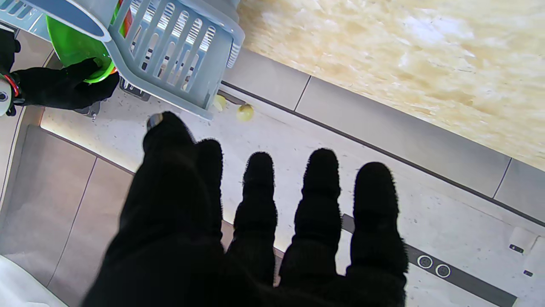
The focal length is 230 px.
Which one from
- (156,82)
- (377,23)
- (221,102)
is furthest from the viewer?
(221,102)

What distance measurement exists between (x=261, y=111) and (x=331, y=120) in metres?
0.172

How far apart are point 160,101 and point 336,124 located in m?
0.460

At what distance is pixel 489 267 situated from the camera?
0.523m

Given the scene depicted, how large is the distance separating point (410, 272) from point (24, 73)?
2.698 feet

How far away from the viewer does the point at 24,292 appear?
0.752 m

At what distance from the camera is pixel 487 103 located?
33.1 centimetres

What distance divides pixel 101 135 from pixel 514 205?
1045mm

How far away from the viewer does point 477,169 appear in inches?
20.46

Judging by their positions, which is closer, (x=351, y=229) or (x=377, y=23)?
(x=377, y=23)

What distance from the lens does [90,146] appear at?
0.662 metres

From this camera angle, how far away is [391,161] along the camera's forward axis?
1.791 feet

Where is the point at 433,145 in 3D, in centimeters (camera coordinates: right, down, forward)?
(40.0, -3.1, 53.1)

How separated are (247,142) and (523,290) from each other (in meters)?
0.725

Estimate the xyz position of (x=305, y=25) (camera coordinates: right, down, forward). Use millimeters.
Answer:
(71, -207, 360)

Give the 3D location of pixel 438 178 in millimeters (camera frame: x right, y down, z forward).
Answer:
(414, 46, 533)

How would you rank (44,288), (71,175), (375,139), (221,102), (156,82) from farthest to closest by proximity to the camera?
(44,288), (71,175), (221,102), (375,139), (156,82)

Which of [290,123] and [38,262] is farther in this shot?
[38,262]

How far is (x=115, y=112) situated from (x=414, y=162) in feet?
2.559

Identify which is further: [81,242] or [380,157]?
[81,242]

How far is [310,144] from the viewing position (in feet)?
1.869

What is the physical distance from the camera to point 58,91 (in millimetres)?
357

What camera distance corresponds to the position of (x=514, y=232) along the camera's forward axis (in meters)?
0.517
